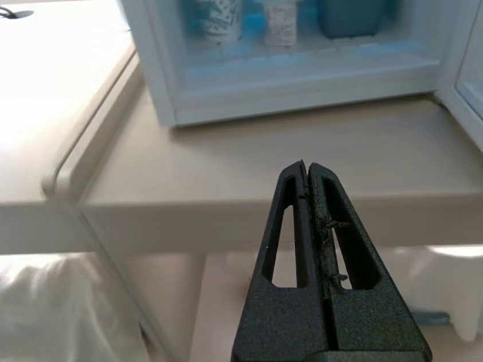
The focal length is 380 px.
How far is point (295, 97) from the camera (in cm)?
45.4
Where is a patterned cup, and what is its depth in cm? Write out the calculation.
Pixel: (218, 13)
Endpoints: (201, 16), (239, 16)
Size in pixels = 239 − 201 = 38 px
True size ≈ 5.1 cm
Depth = focal length × true size ÷ size in pixels = 380 × 5.1 ÷ 38 = 51.0 cm
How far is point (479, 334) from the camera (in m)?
0.760
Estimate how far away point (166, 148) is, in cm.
44.3
